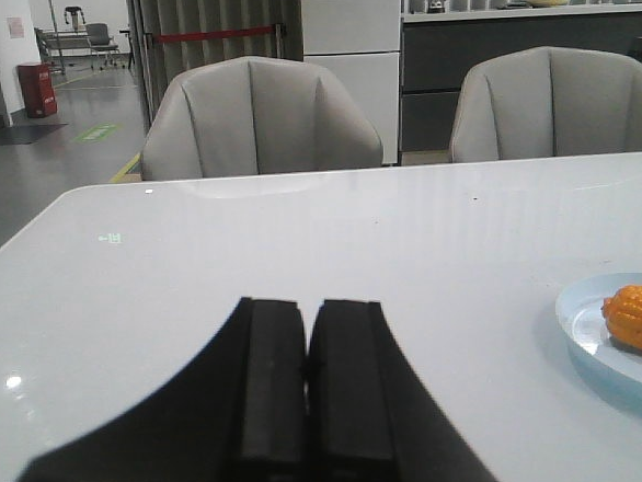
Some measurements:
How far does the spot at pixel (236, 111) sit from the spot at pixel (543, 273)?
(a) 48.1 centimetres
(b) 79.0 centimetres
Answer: (b)
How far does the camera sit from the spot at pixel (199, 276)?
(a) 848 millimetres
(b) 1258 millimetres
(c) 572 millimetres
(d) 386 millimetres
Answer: (c)
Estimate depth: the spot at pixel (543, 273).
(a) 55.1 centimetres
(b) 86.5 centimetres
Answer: (a)
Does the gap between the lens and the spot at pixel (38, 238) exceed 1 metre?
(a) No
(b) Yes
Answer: (a)
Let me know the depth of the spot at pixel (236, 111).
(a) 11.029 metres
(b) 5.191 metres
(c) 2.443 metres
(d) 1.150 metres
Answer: (d)
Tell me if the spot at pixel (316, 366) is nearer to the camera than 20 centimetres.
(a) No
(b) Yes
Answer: (b)
